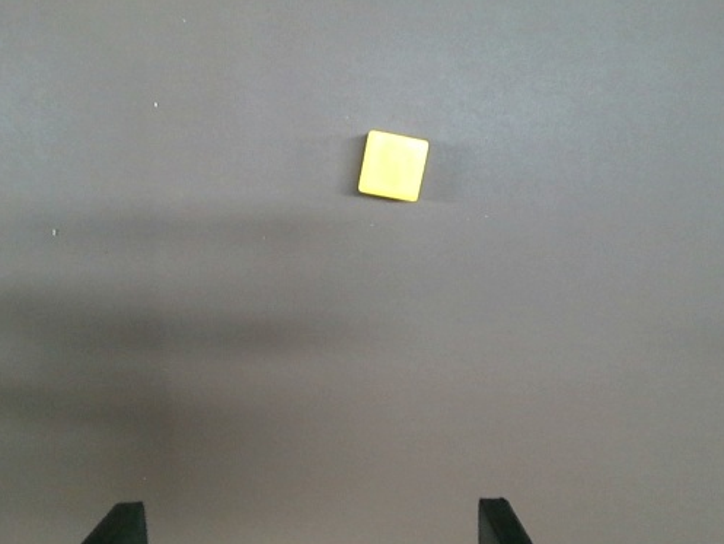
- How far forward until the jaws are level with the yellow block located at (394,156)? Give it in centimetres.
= 31.4
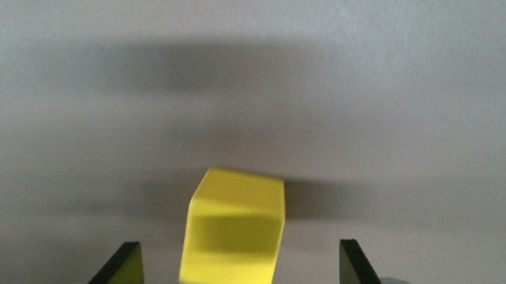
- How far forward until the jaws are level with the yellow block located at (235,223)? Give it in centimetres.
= 1.4
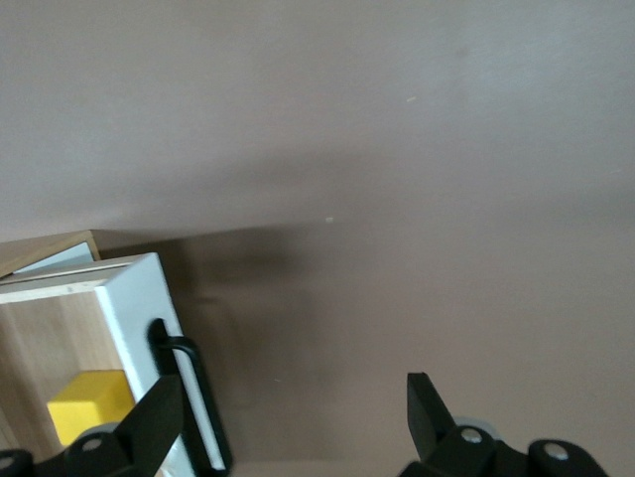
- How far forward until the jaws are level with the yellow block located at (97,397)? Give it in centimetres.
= 18.1
